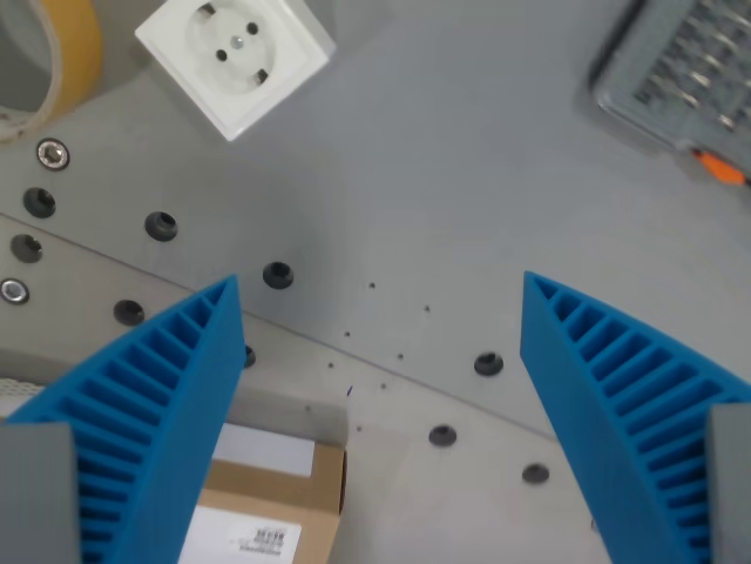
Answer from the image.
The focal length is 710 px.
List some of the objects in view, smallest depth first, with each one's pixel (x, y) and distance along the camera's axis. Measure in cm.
- yellow tape roll: [72, 31]; 32.4 cm
- white power socket: [237, 60]; 33.0 cm
- brown cardboard box: [315, 502]; 41.4 cm

